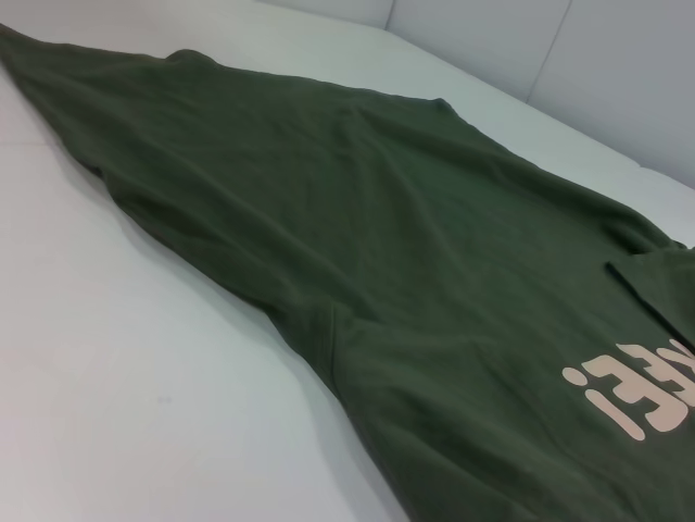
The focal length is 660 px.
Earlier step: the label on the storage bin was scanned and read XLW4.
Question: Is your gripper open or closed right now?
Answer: I can't tell, because no gripper fingers are clearly visible in this view.

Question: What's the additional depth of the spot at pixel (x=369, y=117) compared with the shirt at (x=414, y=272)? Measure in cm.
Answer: 26.3

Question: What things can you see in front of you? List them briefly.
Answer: A dark green garment, a white surface, a pale wall

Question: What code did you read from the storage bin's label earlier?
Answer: The label on the storage bin read XLW4.

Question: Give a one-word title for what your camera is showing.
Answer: Garment

